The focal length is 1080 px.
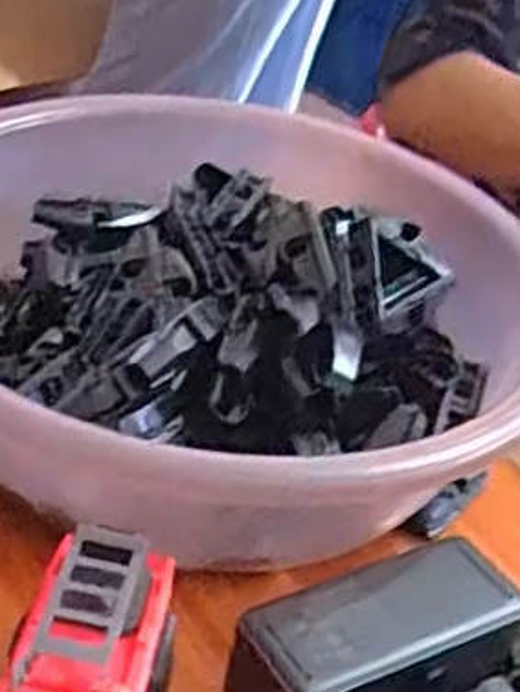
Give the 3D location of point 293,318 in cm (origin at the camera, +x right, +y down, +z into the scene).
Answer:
(1.6, -1.3, 52.7)

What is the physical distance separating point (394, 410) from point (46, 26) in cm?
107.2

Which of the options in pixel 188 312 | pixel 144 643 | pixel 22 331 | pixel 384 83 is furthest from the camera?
pixel 384 83

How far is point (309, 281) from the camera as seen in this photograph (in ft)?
1.872

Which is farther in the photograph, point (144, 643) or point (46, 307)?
point (46, 307)

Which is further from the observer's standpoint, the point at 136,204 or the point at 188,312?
the point at 136,204

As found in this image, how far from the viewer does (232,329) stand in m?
0.545

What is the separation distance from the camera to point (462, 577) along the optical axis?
0.489 metres

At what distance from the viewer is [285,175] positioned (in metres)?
0.691

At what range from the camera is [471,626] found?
1.551 feet

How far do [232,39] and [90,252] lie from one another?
2.658ft

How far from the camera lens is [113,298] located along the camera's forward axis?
1.926 ft

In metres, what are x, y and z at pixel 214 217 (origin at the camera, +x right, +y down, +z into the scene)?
(-0.028, -0.076, 0.651)

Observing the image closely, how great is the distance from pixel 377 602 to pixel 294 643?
46mm

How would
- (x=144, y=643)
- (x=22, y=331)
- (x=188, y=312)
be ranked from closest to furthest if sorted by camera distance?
(x=144, y=643), (x=188, y=312), (x=22, y=331)

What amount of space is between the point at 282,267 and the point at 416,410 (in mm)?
106

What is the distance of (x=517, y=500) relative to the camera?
0.619 m

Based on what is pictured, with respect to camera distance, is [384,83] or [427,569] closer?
[427,569]

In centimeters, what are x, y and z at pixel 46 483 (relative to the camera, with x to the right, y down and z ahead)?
(-10.0, 6.4, 49.7)

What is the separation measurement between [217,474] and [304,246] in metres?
0.200

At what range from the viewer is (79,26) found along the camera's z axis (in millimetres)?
1477

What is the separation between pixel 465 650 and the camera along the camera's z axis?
465 millimetres

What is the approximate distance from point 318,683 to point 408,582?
7.3 centimetres
